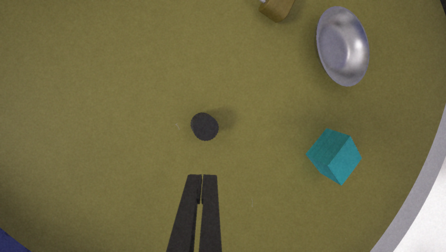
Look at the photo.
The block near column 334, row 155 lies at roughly 20.6 centimeters from the camera.
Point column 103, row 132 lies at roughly 17.8 centimeters from the camera.
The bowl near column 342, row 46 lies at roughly 22.6 centimeters from the camera.
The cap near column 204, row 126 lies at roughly 18.2 centimeters from the camera.
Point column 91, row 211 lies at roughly 18.8 centimeters from the camera.
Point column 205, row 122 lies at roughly 18.2 centimeters from the camera.
